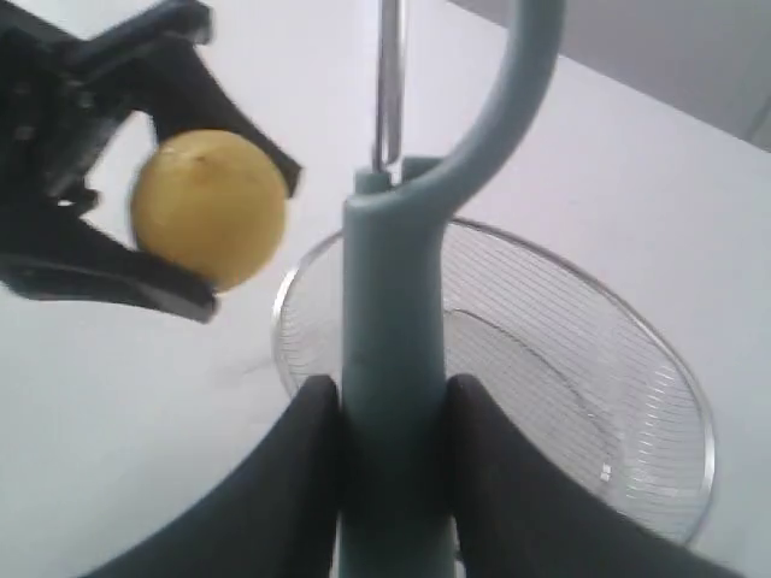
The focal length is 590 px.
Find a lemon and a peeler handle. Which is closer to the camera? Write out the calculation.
Lemon: pixel (207, 208), depth ≈ 21.0 cm
Peeler handle: pixel (394, 363), depth ≈ 10.1 cm
Depths: 10.1 < 21.0
Answer: peeler handle
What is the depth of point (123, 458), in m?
0.421
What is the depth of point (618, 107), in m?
0.645
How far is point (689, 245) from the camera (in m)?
0.531
